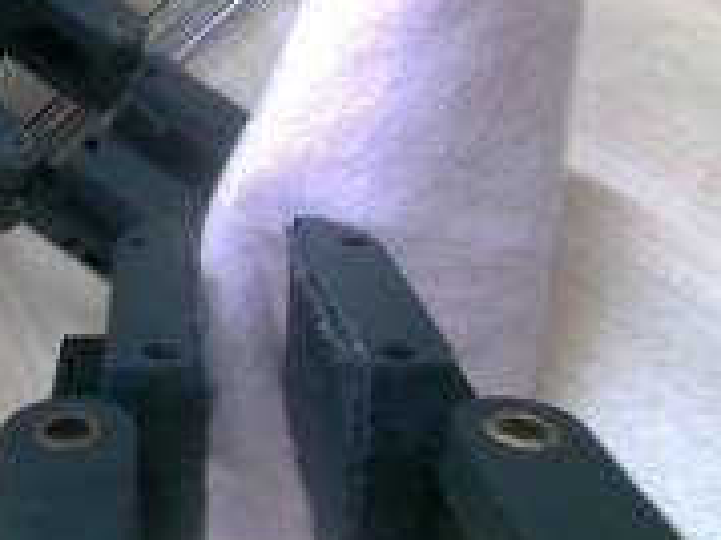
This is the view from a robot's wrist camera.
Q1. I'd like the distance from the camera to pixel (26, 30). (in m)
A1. approximately 0.144 m

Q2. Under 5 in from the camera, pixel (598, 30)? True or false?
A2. false

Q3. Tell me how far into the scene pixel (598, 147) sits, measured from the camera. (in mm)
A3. approximately 154 mm

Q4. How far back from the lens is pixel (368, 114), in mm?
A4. approximately 99 mm

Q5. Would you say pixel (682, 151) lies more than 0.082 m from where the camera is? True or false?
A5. true

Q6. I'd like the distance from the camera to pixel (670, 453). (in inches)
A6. approximately 5.0 in

